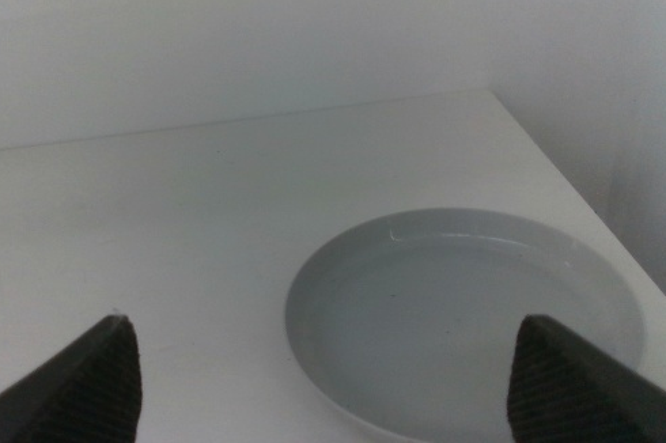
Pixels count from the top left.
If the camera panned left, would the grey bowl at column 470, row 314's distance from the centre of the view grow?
yes

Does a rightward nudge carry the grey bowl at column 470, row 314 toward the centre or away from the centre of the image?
away from the centre

